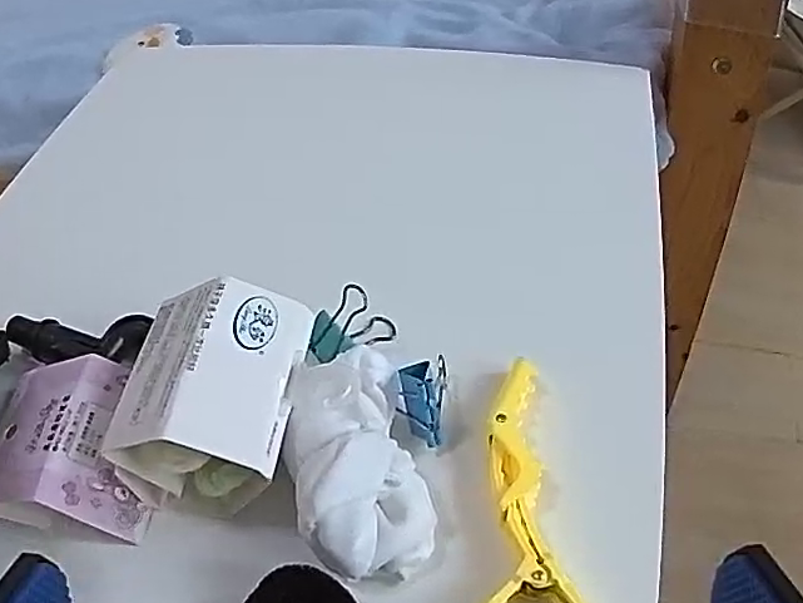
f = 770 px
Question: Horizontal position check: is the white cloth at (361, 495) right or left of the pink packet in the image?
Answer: right

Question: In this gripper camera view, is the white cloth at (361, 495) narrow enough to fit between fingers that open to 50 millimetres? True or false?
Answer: true

